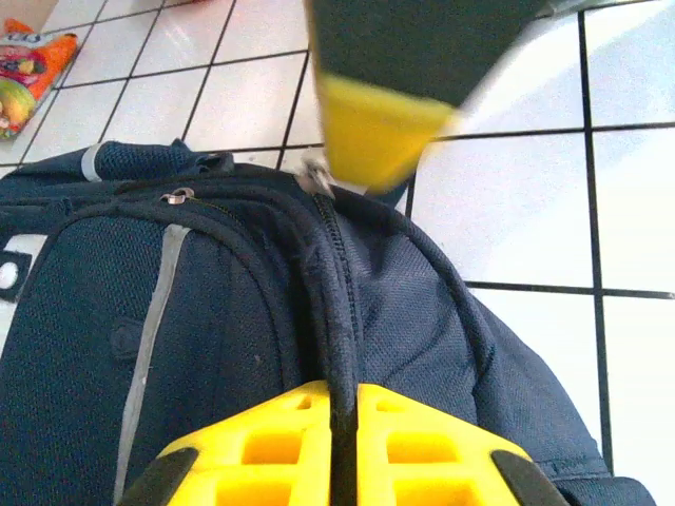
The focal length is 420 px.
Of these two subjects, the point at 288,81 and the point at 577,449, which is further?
the point at 288,81

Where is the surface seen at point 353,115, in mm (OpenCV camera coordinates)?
(4, -34, 101)

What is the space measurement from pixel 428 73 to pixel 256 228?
7.1cm

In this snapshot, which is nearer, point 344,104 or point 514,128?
point 344,104

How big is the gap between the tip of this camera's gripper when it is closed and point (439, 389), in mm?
54

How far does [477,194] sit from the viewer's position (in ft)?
0.815

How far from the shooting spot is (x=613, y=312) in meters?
0.201

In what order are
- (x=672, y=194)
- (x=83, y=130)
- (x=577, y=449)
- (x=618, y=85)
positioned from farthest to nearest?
(x=83, y=130) → (x=618, y=85) → (x=672, y=194) → (x=577, y=449)

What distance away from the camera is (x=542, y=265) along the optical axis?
8.67 inches

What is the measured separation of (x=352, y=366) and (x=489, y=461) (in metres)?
0.033

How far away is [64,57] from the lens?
45.3 cm

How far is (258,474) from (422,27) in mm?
88

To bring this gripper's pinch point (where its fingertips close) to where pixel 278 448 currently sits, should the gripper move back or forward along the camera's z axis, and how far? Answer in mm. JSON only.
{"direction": "back", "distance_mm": 21}

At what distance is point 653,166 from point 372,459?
0.800ft

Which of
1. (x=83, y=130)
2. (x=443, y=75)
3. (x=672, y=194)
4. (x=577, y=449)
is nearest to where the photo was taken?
(x=443, y=75)

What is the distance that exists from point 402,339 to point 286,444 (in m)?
0.070

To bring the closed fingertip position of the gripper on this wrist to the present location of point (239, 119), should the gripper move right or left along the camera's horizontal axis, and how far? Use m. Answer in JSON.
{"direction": "left", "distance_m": 0.080}

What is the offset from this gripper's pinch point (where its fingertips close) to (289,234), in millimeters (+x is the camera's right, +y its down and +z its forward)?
(-15, -40, 31)

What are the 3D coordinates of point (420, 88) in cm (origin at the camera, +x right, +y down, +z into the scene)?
(1.9, -3.8, 9.5)

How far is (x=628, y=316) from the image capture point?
198 mm

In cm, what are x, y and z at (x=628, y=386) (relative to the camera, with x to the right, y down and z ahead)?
(13.3, 6.0, 18.7)

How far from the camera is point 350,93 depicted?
96 millimetres

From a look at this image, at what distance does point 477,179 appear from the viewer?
0.828ft

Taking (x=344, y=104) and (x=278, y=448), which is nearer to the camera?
(x=278, y=448)

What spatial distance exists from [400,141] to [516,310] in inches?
5.67

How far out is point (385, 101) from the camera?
0.097m

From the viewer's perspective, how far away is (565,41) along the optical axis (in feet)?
0.892
